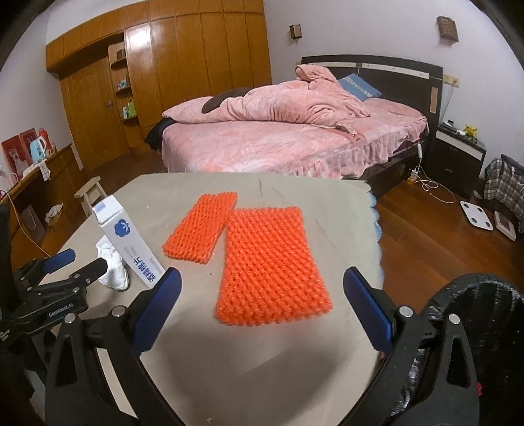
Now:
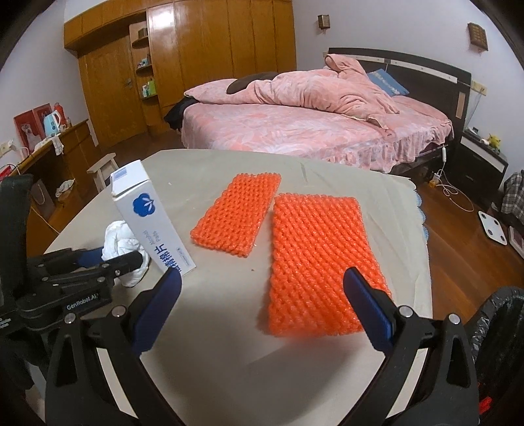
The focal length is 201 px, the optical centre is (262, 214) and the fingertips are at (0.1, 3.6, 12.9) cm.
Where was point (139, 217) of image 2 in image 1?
[120, 237]
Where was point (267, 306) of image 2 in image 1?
[218, 301]
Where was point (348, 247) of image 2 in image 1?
[287, 249]
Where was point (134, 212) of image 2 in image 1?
[115, 233]
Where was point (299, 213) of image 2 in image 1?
[247, 225]
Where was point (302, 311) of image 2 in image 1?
[243, 302]
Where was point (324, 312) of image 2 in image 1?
[260, 302]
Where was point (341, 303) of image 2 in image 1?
[275, 295]
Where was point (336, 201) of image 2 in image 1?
[280, 212]
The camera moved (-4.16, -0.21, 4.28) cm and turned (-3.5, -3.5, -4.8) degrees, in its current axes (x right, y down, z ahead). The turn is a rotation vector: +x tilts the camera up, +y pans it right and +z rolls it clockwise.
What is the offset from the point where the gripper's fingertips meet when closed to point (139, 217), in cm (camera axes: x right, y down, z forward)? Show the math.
In image 1: (120, 237)
Lens distortion: too large to triangulate
Depth by eye ≈ 12.2 cm
Right of the camera ≈ -8.6 cm
Down from the camera ≈ 0.2 cm
Offset = (right, down, depth) − fingertips = (-8.6, 0.2, 12.2) − (0.1, 3.6, 12.9) = (-8.7, -3.4, -0.7) cm
Between the fingers? no
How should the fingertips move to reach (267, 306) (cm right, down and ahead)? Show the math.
In image 1: (218, 301)
Lens distortion: too large to triangulate
Depth by eye ≈ 15.4 cm
Right of the camera ≈ 0.3 cm
Down from the camera ≈ 7.6 cm
Offset = (right, down, depth) − fingertips = (0.3, 7.6, 15.4) − (0.1, 3.6, 12.9) = (0.2, 4.0, 2.5) cm
Between the fingers? no
